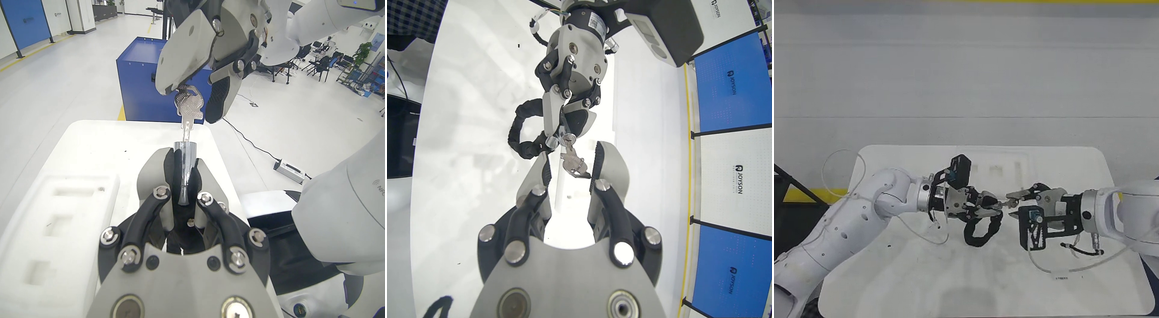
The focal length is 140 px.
The distance between the lens and the lock near (186,152) is 11 cm.
The spot at (121,54) is at a depth of 58 cm.
Looking through the camera, the spot at (309,151) is about 174 cm away.
Between the spot at (93,101) and the spot at (94,172), the lens is nearest to the spot at (94,172).
Comparing the spot at (280,84) with the spot at (81,34), the nearer to the camera is the spot at (280,84).
